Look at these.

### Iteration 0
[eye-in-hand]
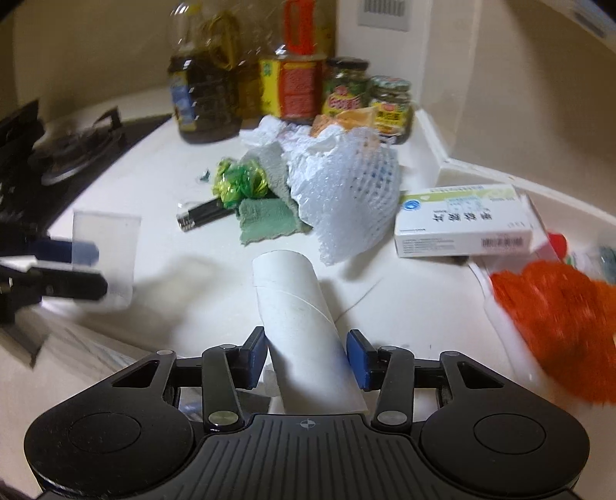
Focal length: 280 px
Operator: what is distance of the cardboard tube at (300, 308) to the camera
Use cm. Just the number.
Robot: 13.5

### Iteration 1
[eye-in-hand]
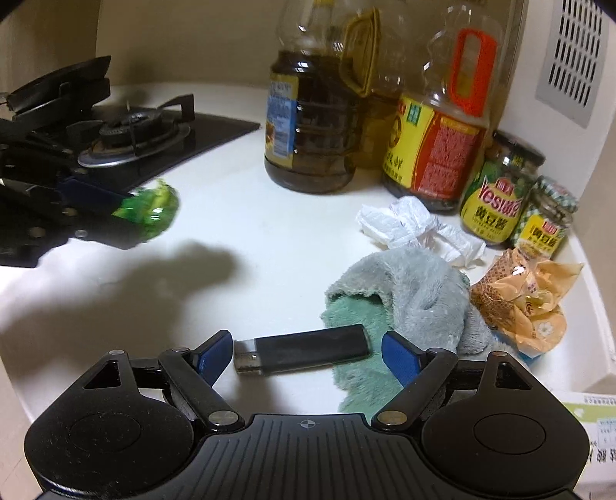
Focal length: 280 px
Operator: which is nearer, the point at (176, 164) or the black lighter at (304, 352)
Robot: black lighter at (304, 352)
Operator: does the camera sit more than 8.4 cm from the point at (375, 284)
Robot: Yes
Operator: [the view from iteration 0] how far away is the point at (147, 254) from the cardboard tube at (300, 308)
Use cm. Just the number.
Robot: 18.3
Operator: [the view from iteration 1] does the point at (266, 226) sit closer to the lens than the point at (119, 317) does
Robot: No
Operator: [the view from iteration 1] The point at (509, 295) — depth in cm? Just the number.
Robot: 13.7
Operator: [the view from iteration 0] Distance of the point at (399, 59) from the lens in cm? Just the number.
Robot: 35.3
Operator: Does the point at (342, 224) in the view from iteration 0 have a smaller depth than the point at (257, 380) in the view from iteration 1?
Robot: No
